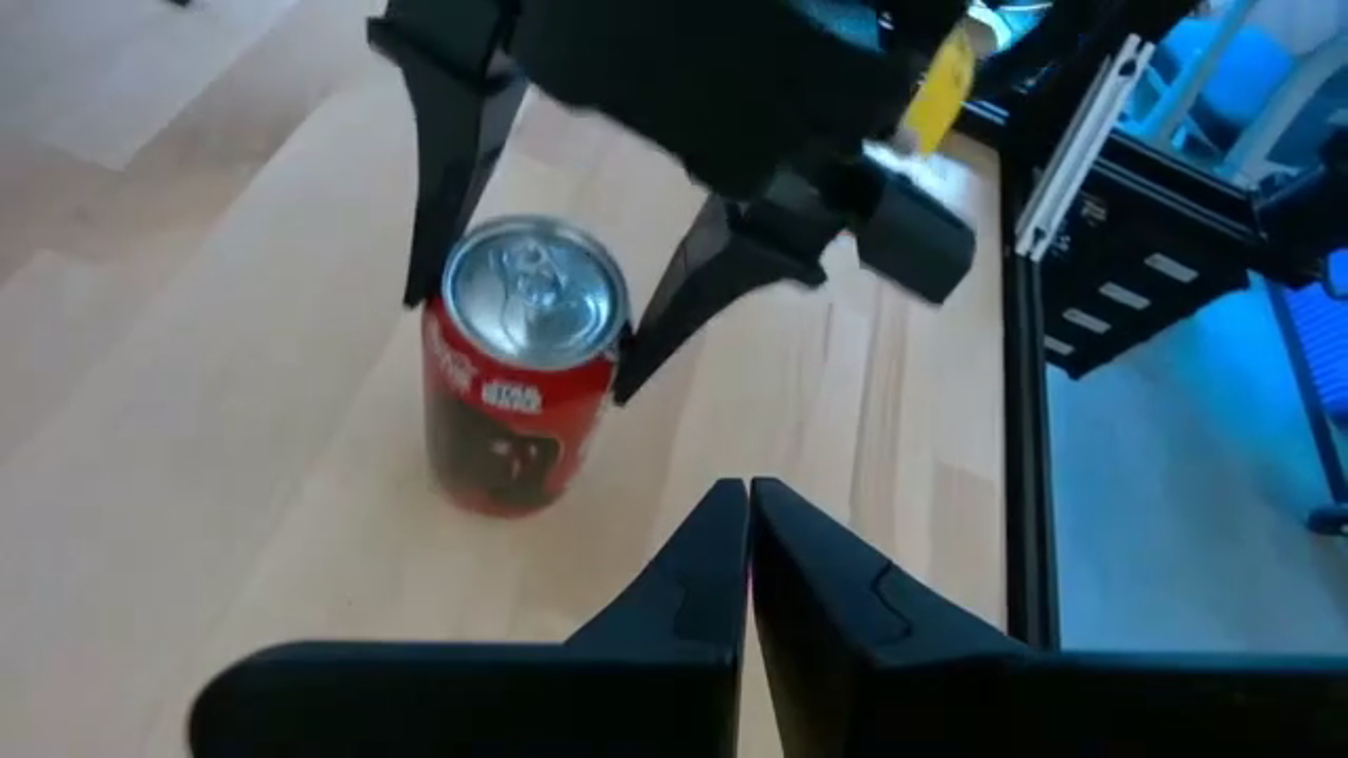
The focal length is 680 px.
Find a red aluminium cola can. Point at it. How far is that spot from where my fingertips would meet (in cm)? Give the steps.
Where the fingertips would meet: at (743, 505), depth ≈ 11.0 cm
Red aluminium cola can: at (527, 314), depth ≈ 19.6 cm
Forward = object depth − fingertip depth = 19.6 − 11.0 = 8.6 cm
Right of the fingertips ≈ -5.4 cm
Down from the fingertips ≈ -4.0 cm
Straight-line distance = √(forward² + right² + down²) = √(8.6² + (-5.4)² + (-4.0)²) = 10.9 cm
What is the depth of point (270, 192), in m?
0.326
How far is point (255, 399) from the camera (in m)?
0.280
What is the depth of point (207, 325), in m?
0.288
